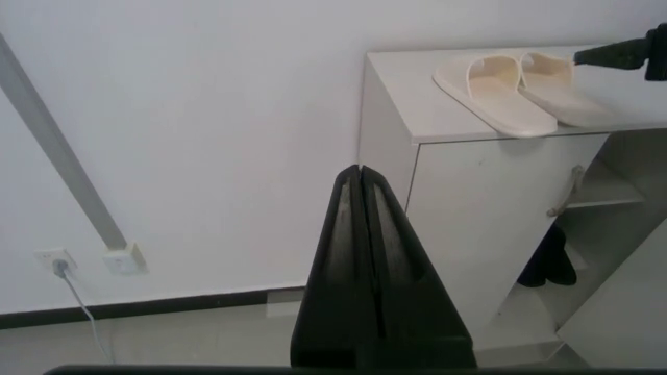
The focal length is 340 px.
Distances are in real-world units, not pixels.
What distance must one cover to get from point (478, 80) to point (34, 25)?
640 mm

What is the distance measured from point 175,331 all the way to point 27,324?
39.1cm

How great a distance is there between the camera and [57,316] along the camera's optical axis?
90.4 centimetres

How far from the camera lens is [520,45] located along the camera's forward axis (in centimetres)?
62.3

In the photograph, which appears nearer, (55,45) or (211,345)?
(55,45)

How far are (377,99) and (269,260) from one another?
0.547 metres

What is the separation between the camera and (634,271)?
24.23 inches

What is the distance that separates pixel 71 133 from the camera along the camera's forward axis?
23.87 inches

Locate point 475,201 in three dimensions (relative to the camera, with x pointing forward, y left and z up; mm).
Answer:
(448, -191, -14)

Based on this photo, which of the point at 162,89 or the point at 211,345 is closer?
the point at 162,89

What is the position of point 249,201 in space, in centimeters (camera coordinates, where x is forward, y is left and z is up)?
(75.3, 18.1, -2.3)

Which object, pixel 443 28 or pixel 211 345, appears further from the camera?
pixel 211 345

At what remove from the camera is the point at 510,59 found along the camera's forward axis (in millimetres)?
426

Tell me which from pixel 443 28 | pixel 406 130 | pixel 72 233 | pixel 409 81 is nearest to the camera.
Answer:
pixel 406 130

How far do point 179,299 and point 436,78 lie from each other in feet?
2.794

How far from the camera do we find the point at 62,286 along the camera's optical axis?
2.768 ft

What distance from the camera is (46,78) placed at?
0.546 meters

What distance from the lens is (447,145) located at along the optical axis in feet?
1.246

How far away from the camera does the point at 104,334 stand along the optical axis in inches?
36.11

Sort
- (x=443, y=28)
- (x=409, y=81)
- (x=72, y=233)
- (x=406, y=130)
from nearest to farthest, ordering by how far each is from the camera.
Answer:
(x=406, y=130) < (x=409, y=81) < (x=443, y=28) < (x=72, y=233)

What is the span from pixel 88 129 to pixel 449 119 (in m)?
0.612

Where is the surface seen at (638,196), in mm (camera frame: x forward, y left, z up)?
(613, -562, -10)

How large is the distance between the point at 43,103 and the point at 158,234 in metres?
0.337
